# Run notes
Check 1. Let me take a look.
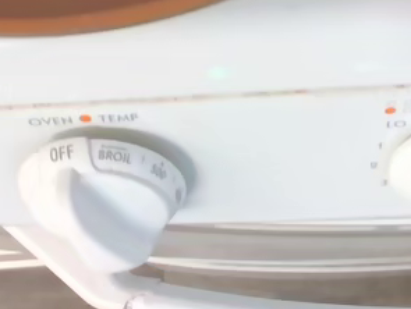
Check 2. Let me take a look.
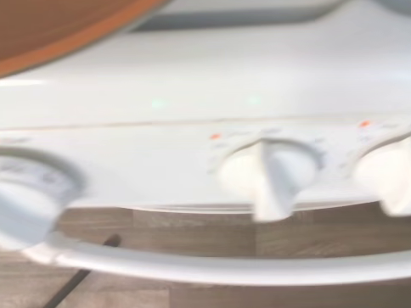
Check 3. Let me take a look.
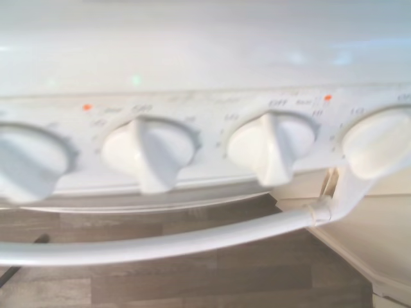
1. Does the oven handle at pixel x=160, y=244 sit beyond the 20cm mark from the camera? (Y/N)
Y.
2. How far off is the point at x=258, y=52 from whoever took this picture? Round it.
17cm.
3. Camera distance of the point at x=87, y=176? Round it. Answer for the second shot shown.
28cm.
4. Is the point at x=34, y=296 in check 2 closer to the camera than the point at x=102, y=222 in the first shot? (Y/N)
N.
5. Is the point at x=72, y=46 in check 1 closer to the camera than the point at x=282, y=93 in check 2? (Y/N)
N.
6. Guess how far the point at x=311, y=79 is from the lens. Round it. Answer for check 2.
21cm.
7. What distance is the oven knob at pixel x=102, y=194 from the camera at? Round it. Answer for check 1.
29cm.
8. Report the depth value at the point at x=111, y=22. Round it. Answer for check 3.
16cm.
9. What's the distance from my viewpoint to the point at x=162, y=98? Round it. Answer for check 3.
19cm.
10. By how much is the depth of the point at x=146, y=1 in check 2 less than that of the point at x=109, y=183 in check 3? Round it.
10cm.
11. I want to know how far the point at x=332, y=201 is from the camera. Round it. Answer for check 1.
33cm.
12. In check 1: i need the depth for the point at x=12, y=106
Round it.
29cm.
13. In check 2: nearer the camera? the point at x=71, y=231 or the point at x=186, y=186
The point at x=186, y=186.
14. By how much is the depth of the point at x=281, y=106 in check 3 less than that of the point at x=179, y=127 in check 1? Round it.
9cm.
